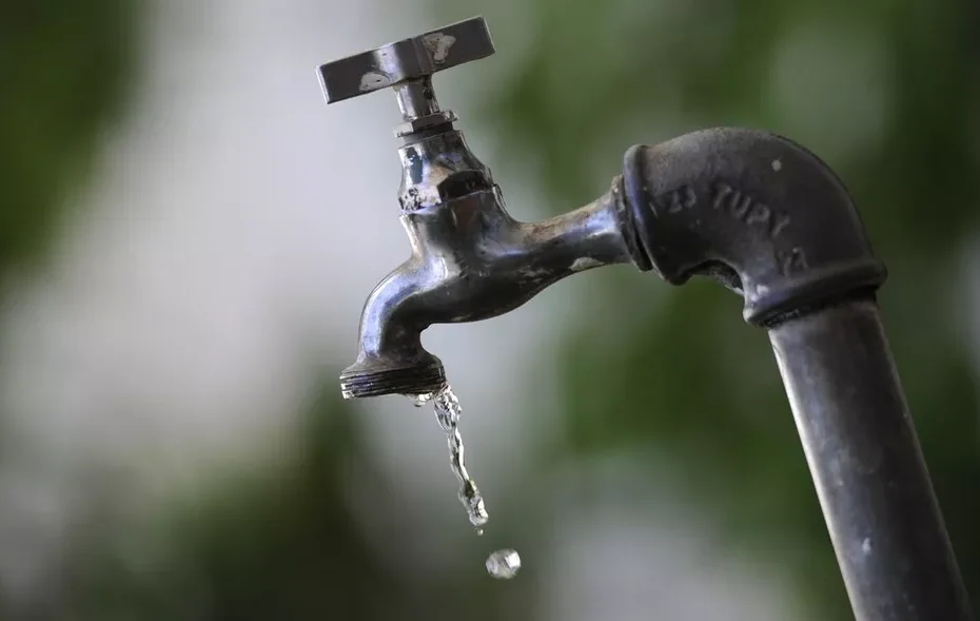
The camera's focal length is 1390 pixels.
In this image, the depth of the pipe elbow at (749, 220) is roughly 314 mm.
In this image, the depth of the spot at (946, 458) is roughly 469 mm.
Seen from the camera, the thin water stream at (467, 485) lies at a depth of 394 mm.
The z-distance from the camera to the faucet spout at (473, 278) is 338 mm.
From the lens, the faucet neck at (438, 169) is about 336 mm away.
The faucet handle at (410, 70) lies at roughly 333 mm from the camera.
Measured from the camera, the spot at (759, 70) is 480 mm away.
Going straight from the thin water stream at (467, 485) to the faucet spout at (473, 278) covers 80 mm.
